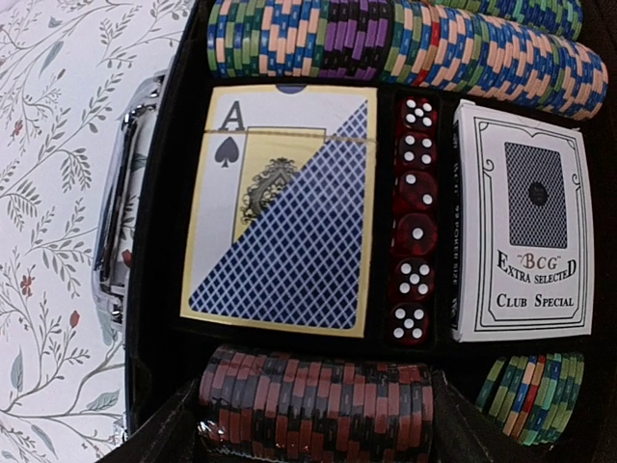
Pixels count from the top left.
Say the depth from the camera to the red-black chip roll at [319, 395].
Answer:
7.8 centimetres.
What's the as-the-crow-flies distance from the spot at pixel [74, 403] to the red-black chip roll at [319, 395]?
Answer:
15.3 centimetres.
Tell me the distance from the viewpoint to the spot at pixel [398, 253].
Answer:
11.4 centimetres.
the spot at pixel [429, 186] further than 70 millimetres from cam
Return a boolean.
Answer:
True
